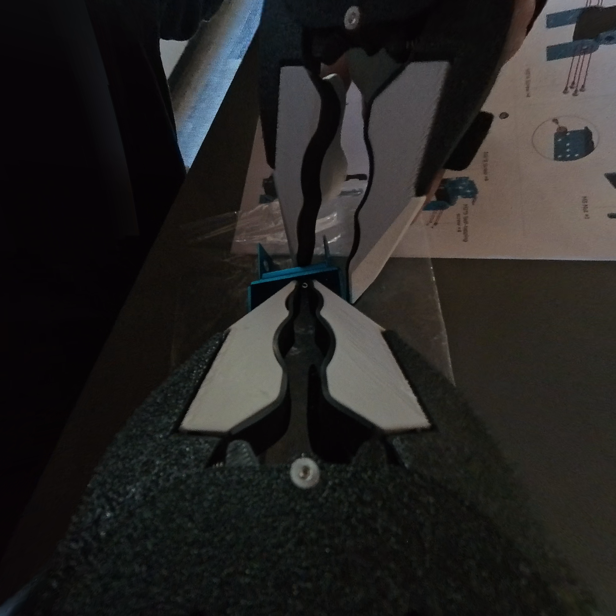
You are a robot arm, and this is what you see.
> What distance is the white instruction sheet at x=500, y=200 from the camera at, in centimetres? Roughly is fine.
Maybe 16 centimetres.
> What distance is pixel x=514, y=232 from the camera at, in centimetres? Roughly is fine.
Maybe 15 centimetres.
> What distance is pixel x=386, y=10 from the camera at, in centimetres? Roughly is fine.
Maybe 8 centimetres.
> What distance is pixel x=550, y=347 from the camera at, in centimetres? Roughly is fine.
Maybe 13 centimetres.
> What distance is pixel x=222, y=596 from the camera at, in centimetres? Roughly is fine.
Maybe 4 centimetres.
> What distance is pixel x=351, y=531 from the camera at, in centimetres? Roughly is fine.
Maybe 4 centimetres.
